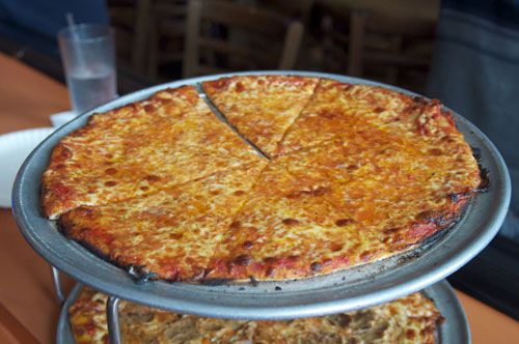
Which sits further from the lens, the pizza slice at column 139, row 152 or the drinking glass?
drinking glass
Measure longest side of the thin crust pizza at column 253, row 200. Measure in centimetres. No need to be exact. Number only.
38
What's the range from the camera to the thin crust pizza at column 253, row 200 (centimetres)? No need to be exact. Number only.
82
